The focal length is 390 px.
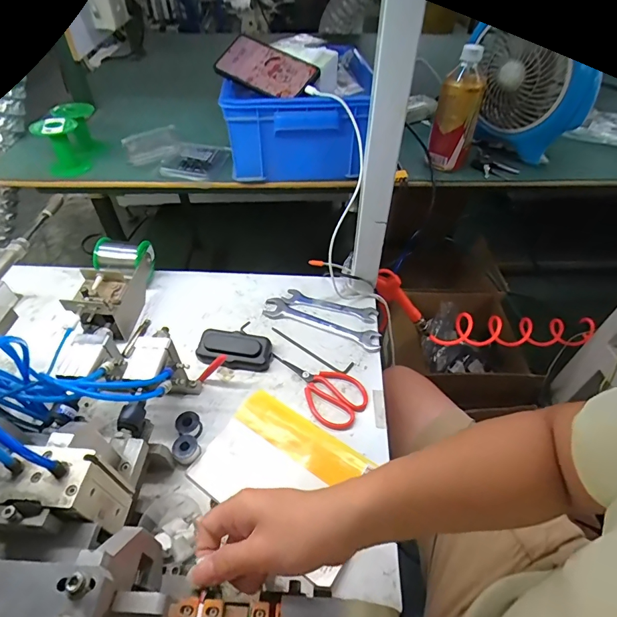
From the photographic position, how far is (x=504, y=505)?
1.058ft

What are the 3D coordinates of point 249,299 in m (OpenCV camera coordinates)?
(-0.101, -0.016, 0.672)

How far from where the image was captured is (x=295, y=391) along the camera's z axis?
21.47 inches

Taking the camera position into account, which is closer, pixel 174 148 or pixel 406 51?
pixel 406 51

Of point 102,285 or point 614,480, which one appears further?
point 102,285

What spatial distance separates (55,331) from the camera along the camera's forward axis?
614mm

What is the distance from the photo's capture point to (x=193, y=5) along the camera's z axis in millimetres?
1546

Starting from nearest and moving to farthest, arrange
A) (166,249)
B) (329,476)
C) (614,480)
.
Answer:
(614,480) → (329,476) → (166,249)

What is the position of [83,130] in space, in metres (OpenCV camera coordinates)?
(-0.404, -0.320, 0.698)

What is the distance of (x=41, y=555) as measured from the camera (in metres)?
0.277

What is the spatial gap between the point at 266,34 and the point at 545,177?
132.7cm

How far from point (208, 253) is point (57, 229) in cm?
74.2

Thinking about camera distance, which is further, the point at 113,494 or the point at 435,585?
the point at 435,585

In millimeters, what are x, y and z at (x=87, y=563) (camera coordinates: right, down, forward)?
(-131, 152, 232)

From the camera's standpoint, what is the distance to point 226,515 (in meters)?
0.298

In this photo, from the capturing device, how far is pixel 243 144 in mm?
608

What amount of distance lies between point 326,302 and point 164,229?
1.246m

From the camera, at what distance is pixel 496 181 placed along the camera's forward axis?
68.8 centimetres

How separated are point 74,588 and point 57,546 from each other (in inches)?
3.05

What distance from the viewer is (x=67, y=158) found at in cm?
65.9

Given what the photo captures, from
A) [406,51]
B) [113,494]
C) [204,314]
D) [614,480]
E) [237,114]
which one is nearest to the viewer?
[614,480]

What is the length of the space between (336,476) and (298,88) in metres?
0.539

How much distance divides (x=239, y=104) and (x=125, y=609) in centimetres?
58.2
